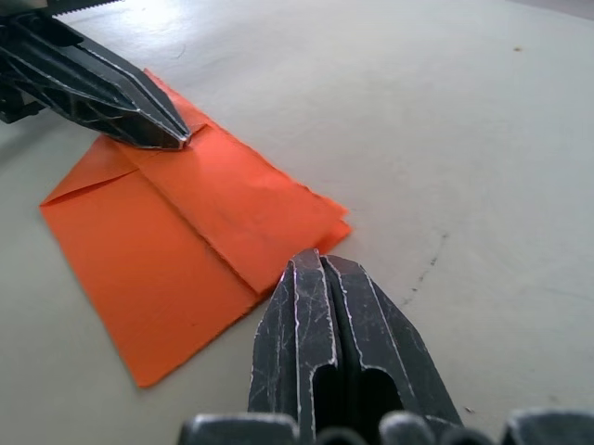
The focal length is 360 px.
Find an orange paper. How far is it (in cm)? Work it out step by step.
Position in the image: (178, 240)
Edges: (85, 289), (259, 155)
Size in the image = sqrt((259 - 85)^2 + (289 - 155)^2) = 220 px
Actual size: about 7.5 cm
Distance = focal length * actual size / size in the image = 360 * 7.5 / 220 = 12.3 cm
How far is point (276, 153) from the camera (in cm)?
14.5
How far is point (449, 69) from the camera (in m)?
0.189
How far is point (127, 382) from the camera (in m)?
0.088
